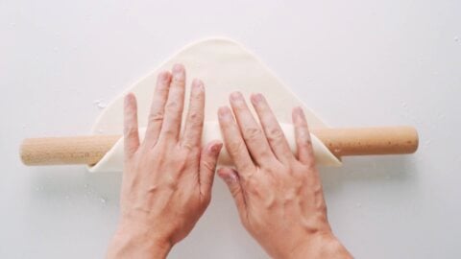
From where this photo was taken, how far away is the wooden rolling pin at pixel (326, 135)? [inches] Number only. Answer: 27.3
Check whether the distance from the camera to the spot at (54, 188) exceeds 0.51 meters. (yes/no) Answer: Yes
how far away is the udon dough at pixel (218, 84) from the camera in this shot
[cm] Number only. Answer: 72.7
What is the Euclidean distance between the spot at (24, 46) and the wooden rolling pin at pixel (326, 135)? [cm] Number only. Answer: 36.8
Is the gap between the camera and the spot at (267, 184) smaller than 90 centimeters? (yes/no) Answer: Yes
